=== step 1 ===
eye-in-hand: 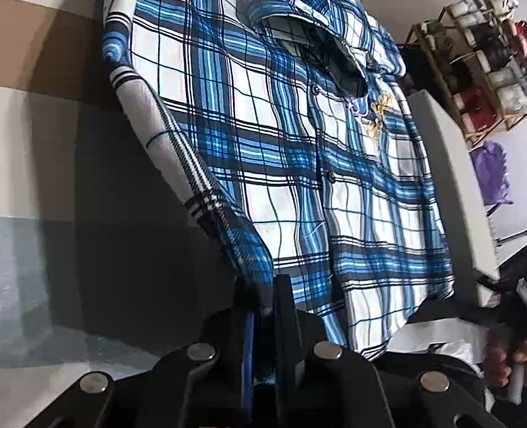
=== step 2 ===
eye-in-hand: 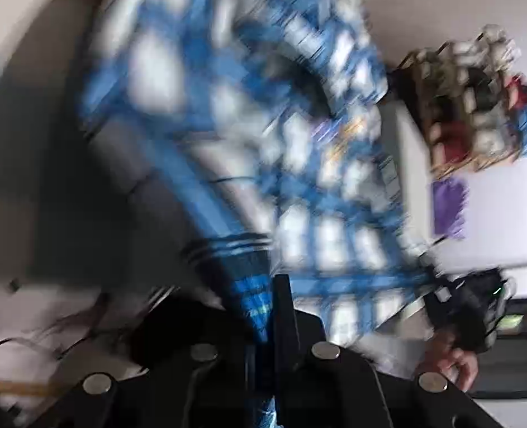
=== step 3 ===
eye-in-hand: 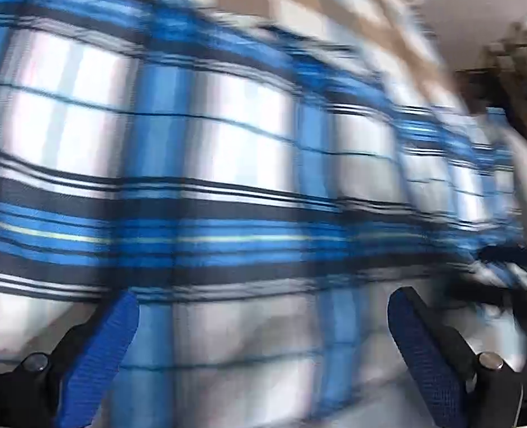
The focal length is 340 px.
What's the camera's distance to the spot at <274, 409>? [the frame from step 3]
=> 133 millimeters.
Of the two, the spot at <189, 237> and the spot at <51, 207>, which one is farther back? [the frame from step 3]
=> The spot at <189, 237>.
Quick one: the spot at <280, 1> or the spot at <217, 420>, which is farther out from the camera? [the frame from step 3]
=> The spot at <280, 1>.
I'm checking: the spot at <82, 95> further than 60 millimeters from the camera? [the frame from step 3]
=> Yes.
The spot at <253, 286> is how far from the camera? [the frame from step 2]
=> 99 millimeters.
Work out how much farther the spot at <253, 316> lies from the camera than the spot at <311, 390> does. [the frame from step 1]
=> 30 millimeters.
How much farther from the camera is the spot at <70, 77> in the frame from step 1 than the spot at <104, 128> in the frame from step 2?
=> 45 millimeters.
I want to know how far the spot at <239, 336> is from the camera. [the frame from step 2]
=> 96 millimeters.
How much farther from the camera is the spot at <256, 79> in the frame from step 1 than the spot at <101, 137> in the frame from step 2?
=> 132 millimeters.
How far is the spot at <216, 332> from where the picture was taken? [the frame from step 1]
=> 91 millimeters.
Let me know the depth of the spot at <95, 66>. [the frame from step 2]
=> 93 millimeters.
